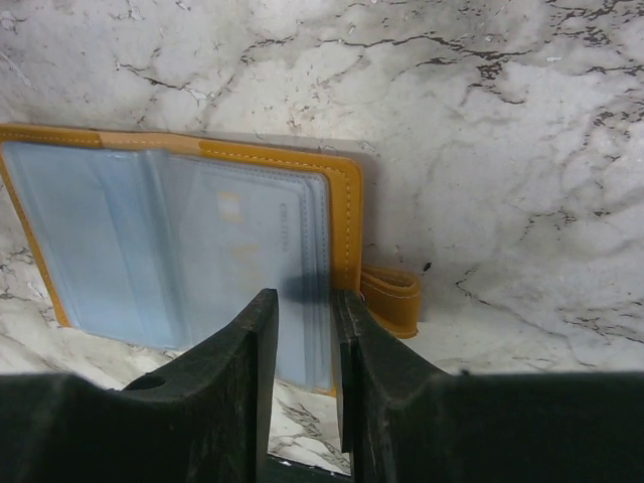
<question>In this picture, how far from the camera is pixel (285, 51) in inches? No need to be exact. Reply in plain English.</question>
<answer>About 5 inches from the camera.</answer>
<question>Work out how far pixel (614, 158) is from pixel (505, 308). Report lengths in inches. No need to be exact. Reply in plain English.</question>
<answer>They're about 2 inches apart.</answer>
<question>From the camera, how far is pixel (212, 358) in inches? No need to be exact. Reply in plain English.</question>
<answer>Close to 3 inches.</answer>
